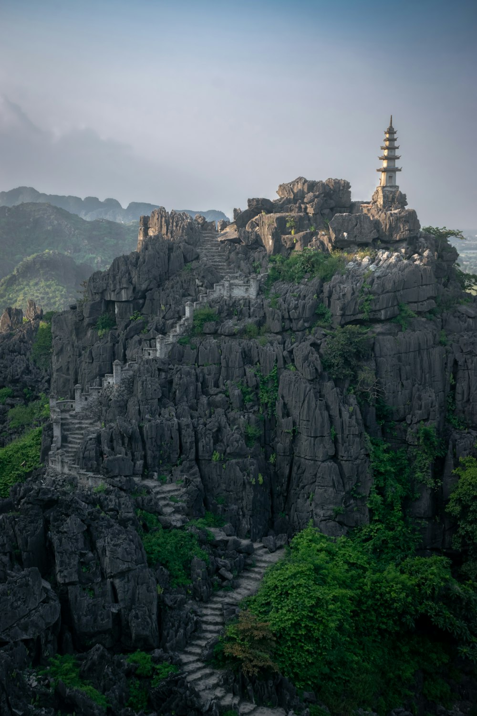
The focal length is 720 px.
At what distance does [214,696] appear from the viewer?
1004 inches

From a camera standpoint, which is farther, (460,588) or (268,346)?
(268,346)

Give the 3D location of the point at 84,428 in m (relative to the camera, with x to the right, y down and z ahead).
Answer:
(-8.80, 4.01, 41.12)

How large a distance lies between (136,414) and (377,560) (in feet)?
48.5

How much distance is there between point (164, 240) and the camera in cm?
4862

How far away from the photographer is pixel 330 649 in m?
29.1

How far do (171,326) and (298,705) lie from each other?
955 inches

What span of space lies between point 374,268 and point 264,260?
7358 millimetres

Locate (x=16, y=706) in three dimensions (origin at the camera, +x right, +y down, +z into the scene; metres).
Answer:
(-6.41, 10.06, 20.81)

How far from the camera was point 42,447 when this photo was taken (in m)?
39.9

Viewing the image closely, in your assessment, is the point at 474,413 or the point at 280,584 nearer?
the point at 280,584

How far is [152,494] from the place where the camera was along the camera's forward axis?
35.2 m

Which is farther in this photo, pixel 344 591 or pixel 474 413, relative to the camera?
pixel 474 413

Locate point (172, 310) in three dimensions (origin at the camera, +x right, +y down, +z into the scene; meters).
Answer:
(-4.12, -2.93, 45.00)

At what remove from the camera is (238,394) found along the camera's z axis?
4041 centimetres

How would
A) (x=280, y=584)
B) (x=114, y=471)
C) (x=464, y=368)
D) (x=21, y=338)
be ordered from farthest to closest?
(x=21, y=338), (x=464, y=368), (x=114, y=471), (x=280, y=584)

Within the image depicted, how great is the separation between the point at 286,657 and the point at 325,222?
101 ft

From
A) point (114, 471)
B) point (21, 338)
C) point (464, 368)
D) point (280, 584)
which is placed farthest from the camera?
point (21, 338)

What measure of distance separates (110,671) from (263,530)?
1548 centimetres

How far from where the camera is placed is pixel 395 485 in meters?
39.6

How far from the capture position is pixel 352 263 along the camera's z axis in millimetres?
45312

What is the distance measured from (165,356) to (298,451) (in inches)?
384

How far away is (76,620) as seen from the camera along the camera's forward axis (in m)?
26.1
